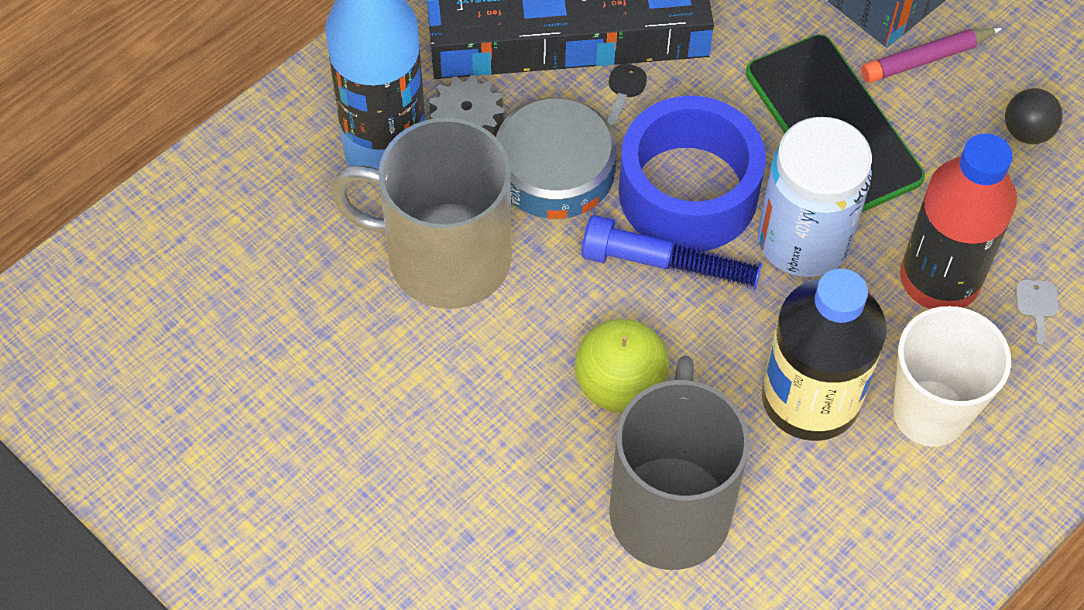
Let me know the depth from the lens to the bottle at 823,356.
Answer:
114 cm
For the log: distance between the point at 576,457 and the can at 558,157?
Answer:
21 cm
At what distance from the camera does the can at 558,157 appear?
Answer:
129 cm
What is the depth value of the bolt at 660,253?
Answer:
127 cm
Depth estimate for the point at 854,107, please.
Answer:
135 cm
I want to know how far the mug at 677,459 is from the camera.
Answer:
122 cm
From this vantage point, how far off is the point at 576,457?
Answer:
122 cm
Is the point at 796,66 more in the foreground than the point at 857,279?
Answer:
nope
